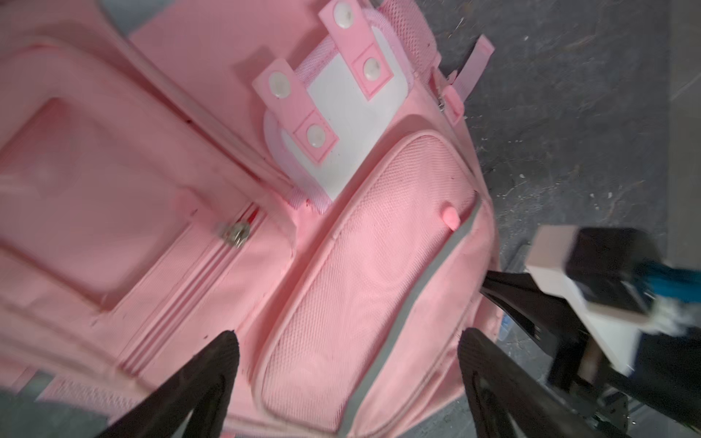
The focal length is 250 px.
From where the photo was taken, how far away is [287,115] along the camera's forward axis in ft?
0.464

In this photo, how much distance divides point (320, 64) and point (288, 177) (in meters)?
0.066

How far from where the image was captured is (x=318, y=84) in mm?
149

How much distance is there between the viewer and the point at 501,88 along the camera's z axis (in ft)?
1.072

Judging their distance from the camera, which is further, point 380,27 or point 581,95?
point 581,95

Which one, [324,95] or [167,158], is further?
[324,95]

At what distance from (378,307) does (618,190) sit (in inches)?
20.24

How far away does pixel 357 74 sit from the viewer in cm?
15.8

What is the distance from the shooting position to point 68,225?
0.115m

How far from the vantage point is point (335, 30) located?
14.7 centimetres

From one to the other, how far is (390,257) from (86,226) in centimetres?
17.3

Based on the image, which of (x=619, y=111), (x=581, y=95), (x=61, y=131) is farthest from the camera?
(x=619, y=111)

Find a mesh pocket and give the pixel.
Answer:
(379,265)

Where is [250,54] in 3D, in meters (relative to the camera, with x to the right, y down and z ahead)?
(-0.056, -0.081, 0.139)

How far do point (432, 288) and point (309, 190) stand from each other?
0.415 ft

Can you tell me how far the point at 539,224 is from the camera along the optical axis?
1.189ft

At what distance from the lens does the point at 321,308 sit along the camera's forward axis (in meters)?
0.164

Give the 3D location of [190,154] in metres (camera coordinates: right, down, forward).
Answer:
(-0.086, -0.027, 0.131)

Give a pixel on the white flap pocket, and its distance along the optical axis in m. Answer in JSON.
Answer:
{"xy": [341, 125], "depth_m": 0.160}
